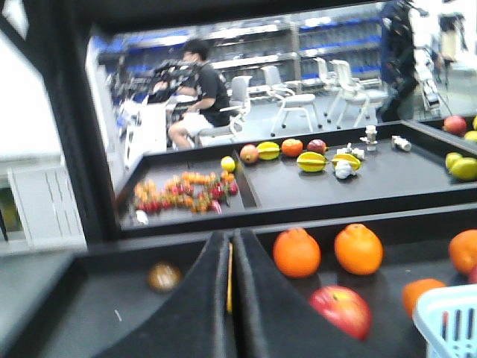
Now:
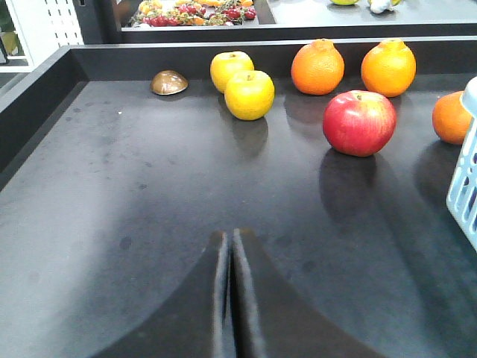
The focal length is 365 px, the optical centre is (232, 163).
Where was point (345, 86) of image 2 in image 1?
[324, 264]
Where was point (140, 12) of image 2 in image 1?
[136, 197]
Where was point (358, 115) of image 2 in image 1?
[336, 317]
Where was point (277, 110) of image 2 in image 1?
hidden
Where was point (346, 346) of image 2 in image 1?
on the gripper
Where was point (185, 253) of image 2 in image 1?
out of view
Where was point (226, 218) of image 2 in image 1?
out of view
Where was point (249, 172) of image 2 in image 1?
out of view
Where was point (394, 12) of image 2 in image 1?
[357, 176]
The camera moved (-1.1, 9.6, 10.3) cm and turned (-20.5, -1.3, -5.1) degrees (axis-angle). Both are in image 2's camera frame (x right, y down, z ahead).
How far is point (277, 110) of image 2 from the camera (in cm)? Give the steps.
Match in image 1: hidden, so can't triangulate
Depth ≈ 66.1 cm
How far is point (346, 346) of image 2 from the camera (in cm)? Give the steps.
Match in image 1: it moves with the camera, so can't triangulate
Depth ≈ 6.0 cm
